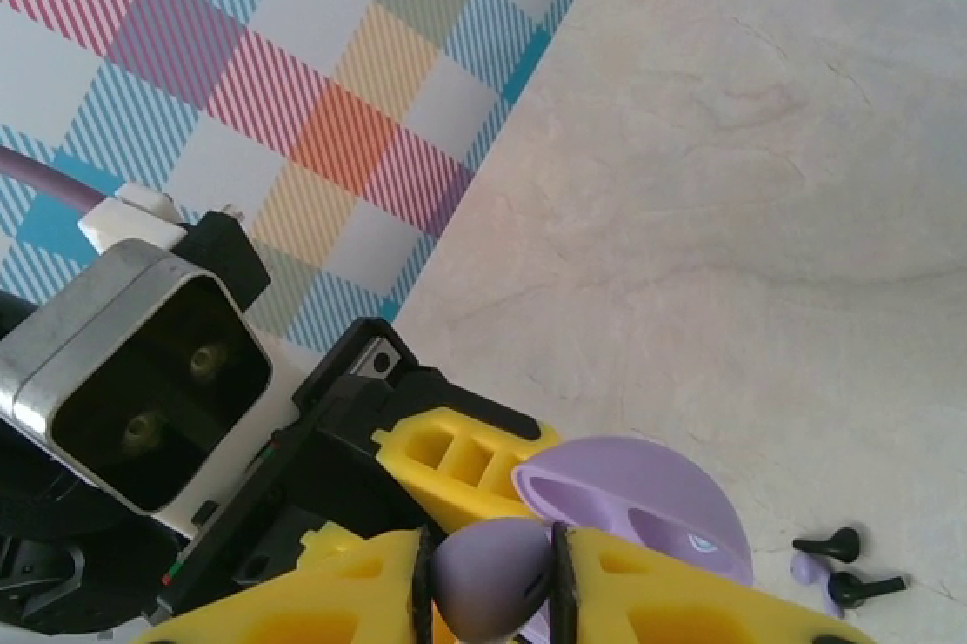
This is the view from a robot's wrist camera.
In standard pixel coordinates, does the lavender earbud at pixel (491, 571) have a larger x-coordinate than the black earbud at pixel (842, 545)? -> no
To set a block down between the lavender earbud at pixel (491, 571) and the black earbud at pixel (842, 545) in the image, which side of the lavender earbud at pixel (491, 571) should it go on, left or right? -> right
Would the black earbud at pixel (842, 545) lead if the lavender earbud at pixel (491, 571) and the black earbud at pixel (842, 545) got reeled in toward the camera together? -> no
